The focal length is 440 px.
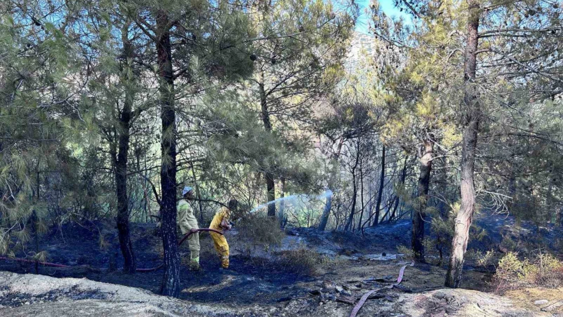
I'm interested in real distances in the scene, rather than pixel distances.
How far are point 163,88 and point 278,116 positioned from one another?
6.30 meters

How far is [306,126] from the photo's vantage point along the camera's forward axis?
508 inches

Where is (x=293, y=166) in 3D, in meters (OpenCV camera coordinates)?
(0.19, 0.13, 7.04)

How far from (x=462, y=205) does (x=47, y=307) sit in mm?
6546

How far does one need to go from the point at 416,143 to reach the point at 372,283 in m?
4.23

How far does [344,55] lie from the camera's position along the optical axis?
11.7m

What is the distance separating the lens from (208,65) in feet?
22.1

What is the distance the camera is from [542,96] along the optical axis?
27.5ft

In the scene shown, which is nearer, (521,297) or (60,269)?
(521,297)

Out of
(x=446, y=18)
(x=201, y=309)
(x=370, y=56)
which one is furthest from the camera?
(x=370, y=56)

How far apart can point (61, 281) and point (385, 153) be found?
12.8m

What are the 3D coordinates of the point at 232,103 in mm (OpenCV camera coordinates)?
(-712, -796, 6395)

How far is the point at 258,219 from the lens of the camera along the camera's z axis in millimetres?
7293

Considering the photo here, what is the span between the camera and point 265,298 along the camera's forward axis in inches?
298

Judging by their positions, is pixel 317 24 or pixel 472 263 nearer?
pixel 317 24

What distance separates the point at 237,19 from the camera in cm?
636

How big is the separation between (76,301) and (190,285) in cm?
291

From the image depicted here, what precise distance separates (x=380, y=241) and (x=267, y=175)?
913 cm

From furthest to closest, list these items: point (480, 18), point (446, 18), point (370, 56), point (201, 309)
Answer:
point (370, 56)
point (446, 18)
point (480, 18)
point (201, 309)

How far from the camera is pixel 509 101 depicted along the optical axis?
7379 mm

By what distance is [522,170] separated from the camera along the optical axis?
381 inches

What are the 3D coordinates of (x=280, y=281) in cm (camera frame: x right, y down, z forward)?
(-3, 255, 922)

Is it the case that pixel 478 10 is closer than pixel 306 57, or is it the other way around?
pixel 478 10
